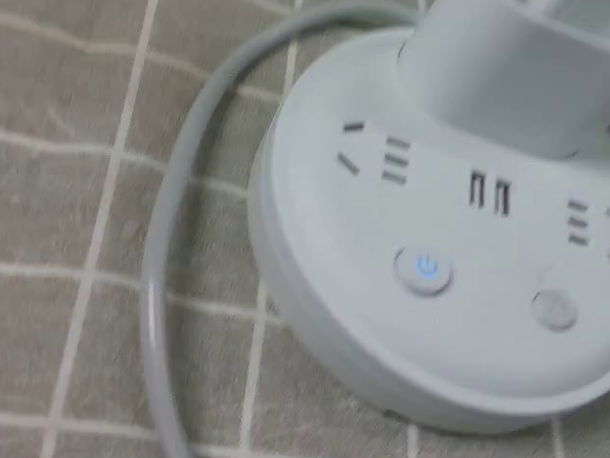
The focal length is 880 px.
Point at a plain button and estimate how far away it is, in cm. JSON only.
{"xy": [423, 266], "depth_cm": 23.5}
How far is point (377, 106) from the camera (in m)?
0.259
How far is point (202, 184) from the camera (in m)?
0.255
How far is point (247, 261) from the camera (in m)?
0.249
